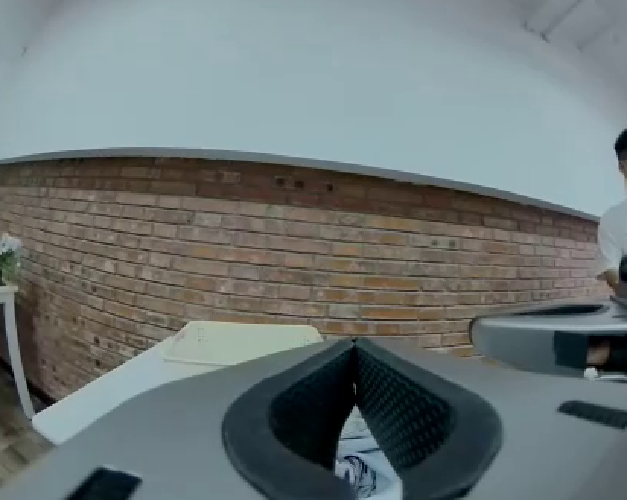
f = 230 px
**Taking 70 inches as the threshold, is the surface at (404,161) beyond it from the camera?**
No

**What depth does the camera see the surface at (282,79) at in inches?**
27.7 inches

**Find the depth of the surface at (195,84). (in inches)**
27.8 inches

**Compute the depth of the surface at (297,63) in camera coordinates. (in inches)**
27.7 inches

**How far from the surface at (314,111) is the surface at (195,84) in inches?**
18.7 inches

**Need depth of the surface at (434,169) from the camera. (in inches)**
27.6 inches

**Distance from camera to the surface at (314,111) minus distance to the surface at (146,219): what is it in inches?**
-5.6 inches

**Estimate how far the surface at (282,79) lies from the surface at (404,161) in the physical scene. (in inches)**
20.8 inches

